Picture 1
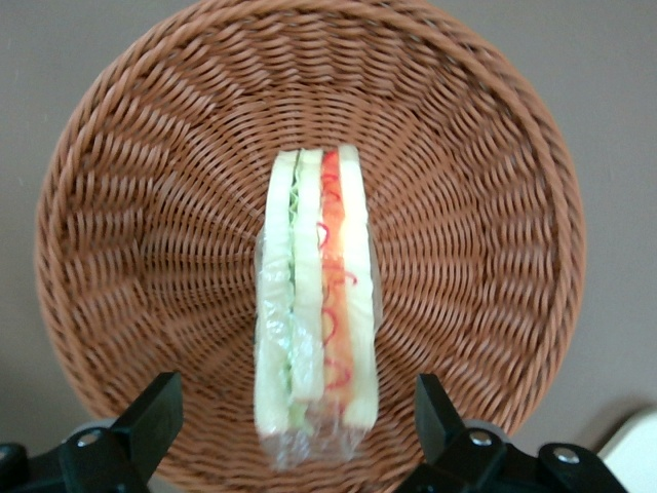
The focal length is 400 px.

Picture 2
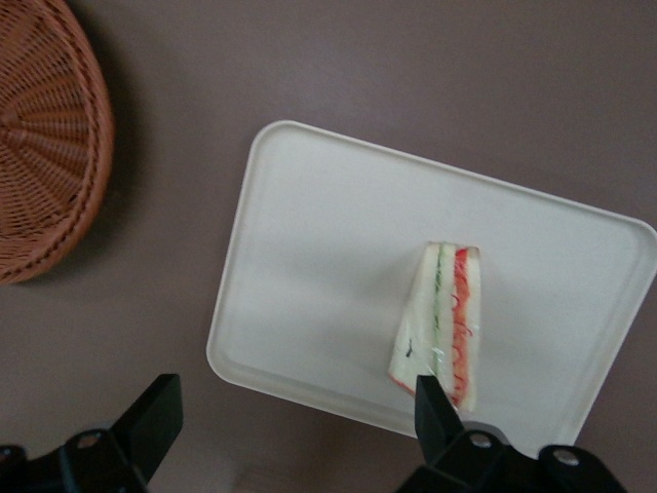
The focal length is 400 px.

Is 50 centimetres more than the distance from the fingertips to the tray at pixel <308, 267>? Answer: yes
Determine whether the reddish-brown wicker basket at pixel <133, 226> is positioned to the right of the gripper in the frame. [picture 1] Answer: no
